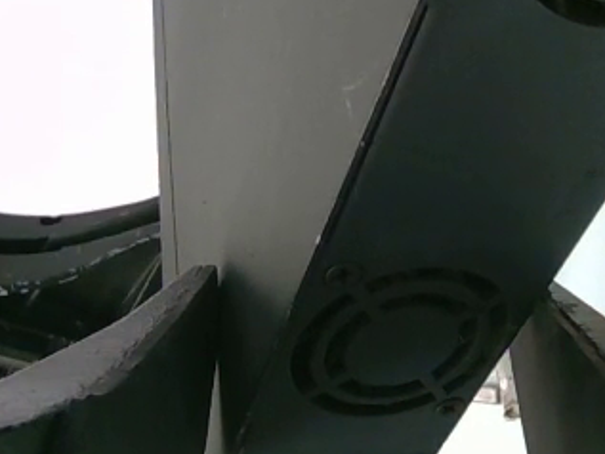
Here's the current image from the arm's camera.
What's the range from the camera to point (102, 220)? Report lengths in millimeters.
I'd estimate 320 millimeters.
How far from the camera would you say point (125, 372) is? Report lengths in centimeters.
9.0 centimeters or so.
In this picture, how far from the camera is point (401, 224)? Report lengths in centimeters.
Point (401, 224) sits about 10.1 centimeters away.
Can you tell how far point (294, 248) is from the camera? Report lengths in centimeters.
10.9 centimeters from the camera.
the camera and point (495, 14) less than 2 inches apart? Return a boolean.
False
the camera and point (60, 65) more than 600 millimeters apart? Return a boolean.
True
